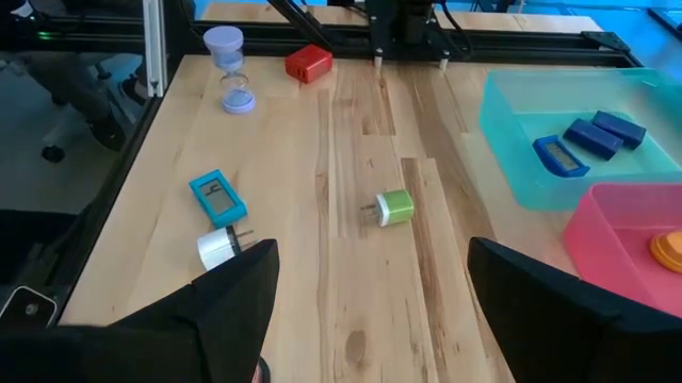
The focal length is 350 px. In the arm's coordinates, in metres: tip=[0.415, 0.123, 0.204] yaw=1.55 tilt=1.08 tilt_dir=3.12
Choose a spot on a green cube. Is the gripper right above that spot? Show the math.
Green cube: pixel (394, 207)
Where the gripper would land: below the image
Error right in the image ~ 0.035 m
Error up in the image ~ 0.159 m
Image right, in the arm's axes = (cos(yaw), sin(yaw)) = (cos(1.55), sin(1.55)) = (0.021, 1.000)
Image up, in the arm's axes = (-sin(yaw), cos(yaw)) = (-1.000, 0.021)
Move = error right * image right + error up * image up = 0.035 * (0.021, 1.000) + 0.159 * (-1.000, 0.021) = (-0.158, 0.038) m
Goal = tip + move = (0.415, 0.123) + (-0.158, 0.038) = (0.257, 0.161) m
Length of the move = sqrt((-0.158)**2 + 0.038**2) = 0.163 m
Lined up (within 0.02 m)? 0.163 >= 0.02, so no
